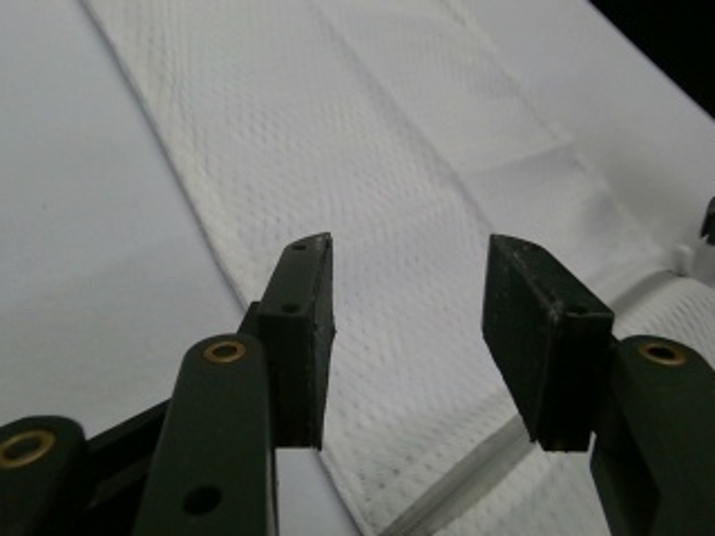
larger camera distance the surface at (74, 432) or the surface at (416, 77): the surface at (416, 77)
depth reading for the surface at (669, 249): 345 mm
the surface at (584, 177) z distance from camera: 341 mm
distance from camera to the surface at (488, 30): 398 mm
estimated depth of the surface at (139, 144): 198 mm
